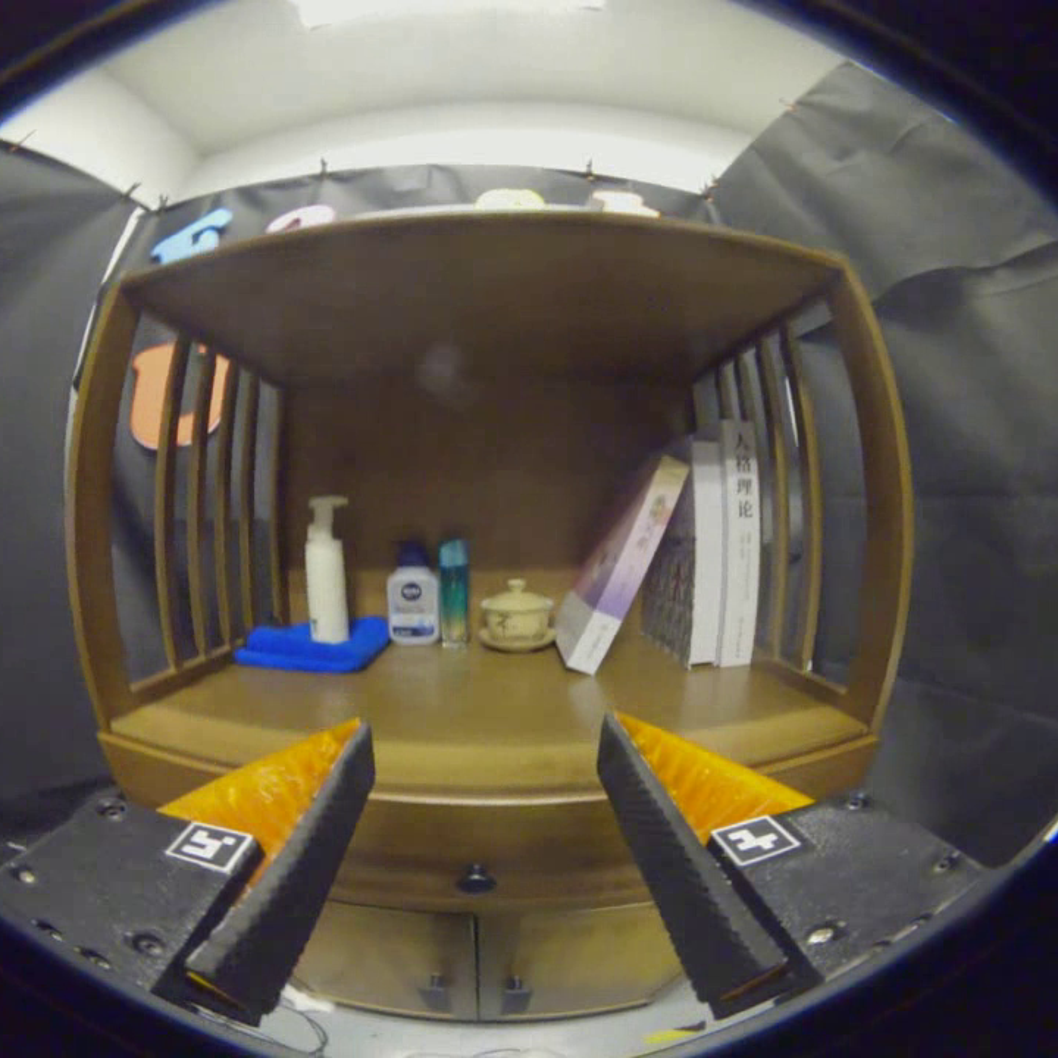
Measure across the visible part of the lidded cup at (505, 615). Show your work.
True span ≈ 8.9 cm
Endpoints: (479, 615), (554, 615)
Span in pixels = 554 - 479 = 75 px
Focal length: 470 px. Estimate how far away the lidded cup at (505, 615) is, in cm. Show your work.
Distance = focal length * true span / span in pixels = 470 * 8.9 / 75 = 55.8 cm
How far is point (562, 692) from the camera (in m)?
0.42
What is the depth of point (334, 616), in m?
0.55
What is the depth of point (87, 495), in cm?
26.0
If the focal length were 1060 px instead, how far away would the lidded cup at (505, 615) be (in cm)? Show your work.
Distance = focal length * true span / span in pixels = 1060 * 8.9 / 75 = 125.8 cm
